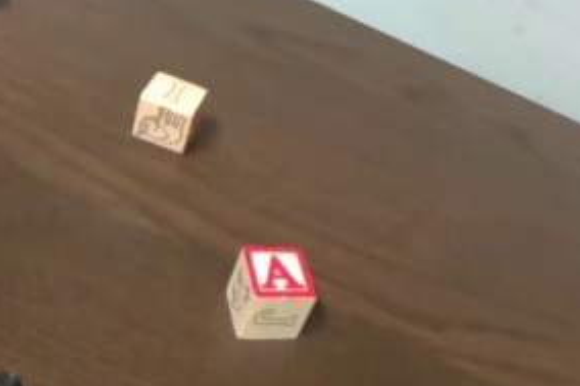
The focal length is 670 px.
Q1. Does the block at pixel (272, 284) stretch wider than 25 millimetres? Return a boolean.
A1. True

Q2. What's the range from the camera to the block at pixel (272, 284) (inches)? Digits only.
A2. 11.3

